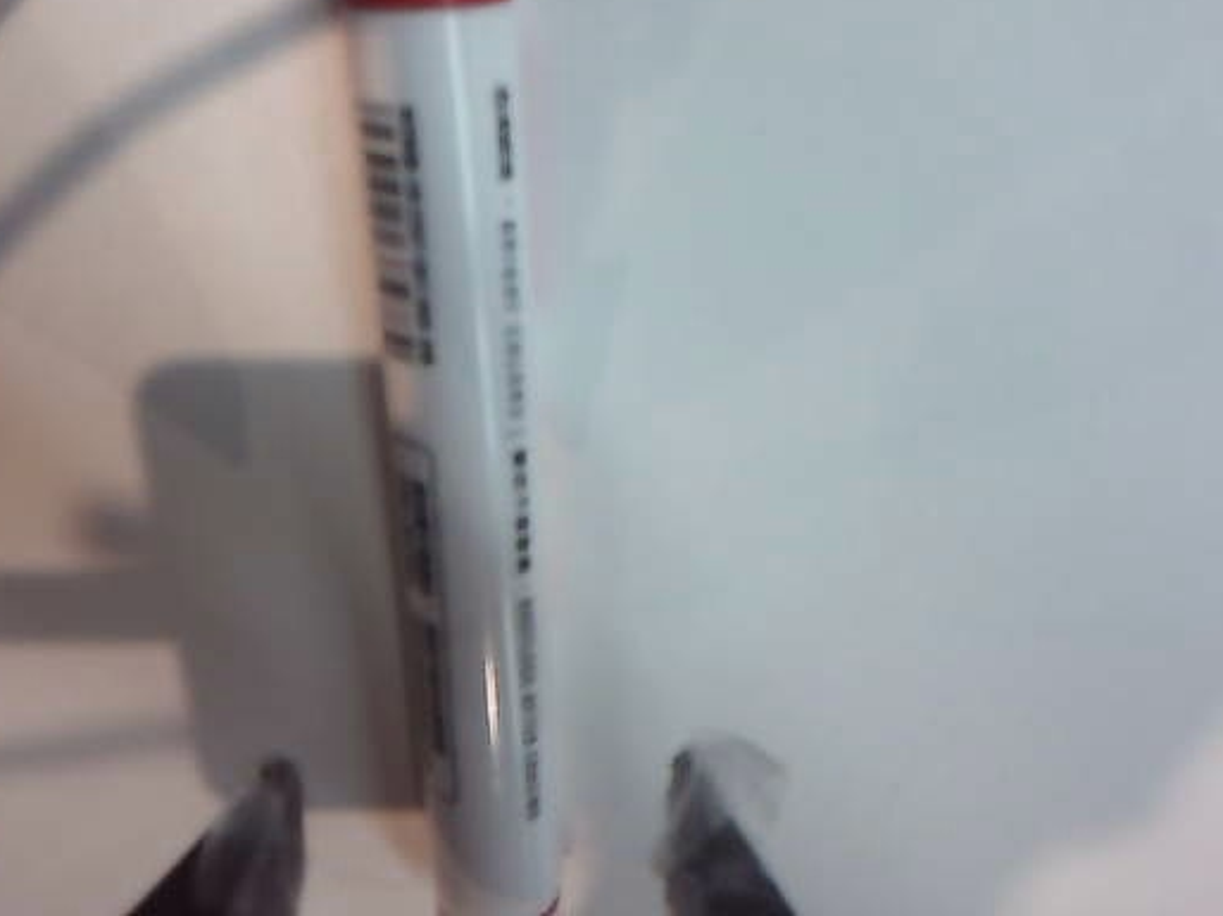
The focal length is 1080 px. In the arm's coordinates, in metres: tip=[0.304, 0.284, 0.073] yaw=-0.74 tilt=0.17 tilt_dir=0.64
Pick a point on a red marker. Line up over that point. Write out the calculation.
Red marker: at (460, 372)
Where the gripper would land: (504, 596)
Error right in the image: about -0.004 m
Error up in the image: about 0.027 m
Image right, in the arm's axes = (cos(yaw), sin(yaw)) = (cos(-0.74), sin(-0.74)) = (0.738, -0.674)
Image up, in the arm's axes = (-sin(yaw), cos(yaw)) = (0.674, 0.738)
Move = error right * image right + error up * image up = -0.004 * (0.738, -0.674) + 0.027 * (0.674, 0.738) = (0.015, 0.023) m
New position = tip + move = (0.304, 0.284) + (0.015, 0.023) = (0.319, 0.307) m
Distance to move = sqrt(0.015^2 + 0.023^2) = 0.027 m
Already lined up (within 0.02 m)? 0.027 >= 0.02, so no
